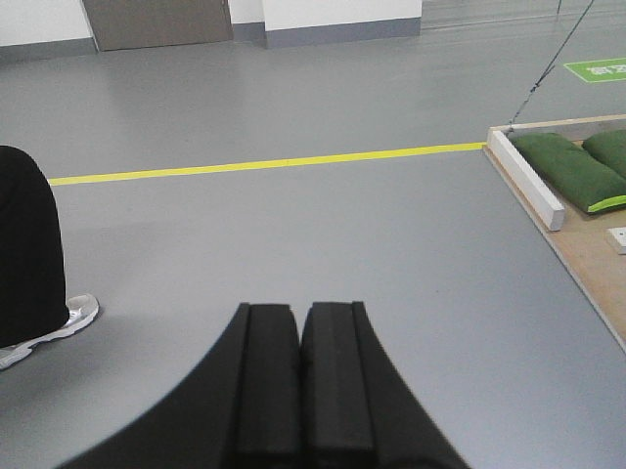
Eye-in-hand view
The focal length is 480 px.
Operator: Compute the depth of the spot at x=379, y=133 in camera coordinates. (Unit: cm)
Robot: 204.2 centimeters.
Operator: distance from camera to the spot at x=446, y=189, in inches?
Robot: 65.7 inches.
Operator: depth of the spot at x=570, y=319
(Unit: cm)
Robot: 118.5 centimeters.
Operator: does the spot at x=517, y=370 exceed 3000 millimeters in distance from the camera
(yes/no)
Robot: No.
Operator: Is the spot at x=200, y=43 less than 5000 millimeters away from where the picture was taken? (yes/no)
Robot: Yes.
